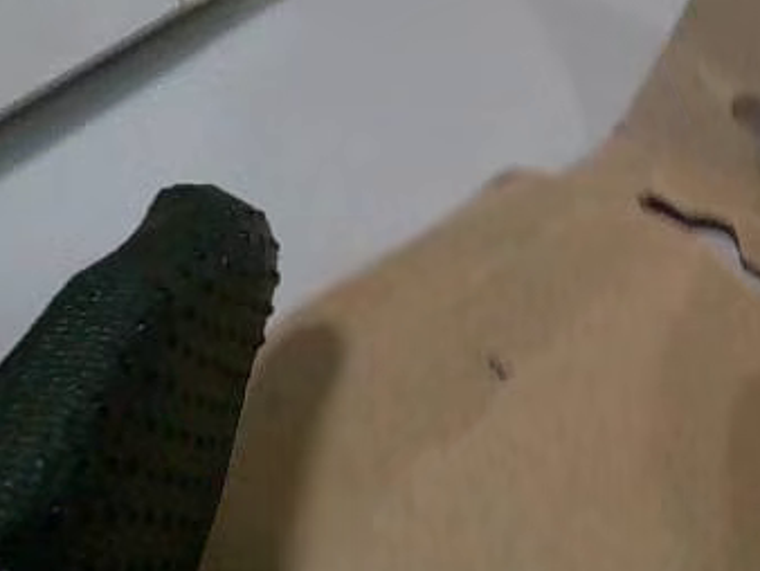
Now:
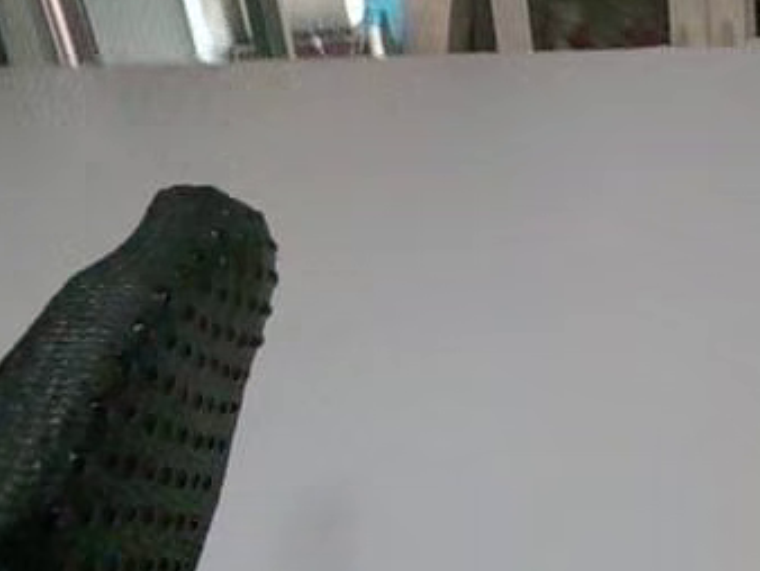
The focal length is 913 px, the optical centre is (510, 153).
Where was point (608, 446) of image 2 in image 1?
out of view
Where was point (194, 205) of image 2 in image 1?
on the gripper
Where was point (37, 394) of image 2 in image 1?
on the gripper
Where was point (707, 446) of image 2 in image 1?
out of view
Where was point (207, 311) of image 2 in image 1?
on the gripper
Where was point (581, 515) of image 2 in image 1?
out of view
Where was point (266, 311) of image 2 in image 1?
on the gripper
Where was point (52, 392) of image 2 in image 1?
on the gripper
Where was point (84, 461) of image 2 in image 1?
on the gripper
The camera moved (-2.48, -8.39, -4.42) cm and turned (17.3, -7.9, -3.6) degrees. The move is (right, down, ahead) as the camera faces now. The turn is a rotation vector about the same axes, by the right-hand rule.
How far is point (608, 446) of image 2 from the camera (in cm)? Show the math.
Match in image 1: out of view, so can't triangulate
Estimated depth ~ 29.5 cm
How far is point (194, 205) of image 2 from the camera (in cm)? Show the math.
Match in image 1: it moves with the camera, so can't triangulate
Estimated depth ~ 9.2 cm
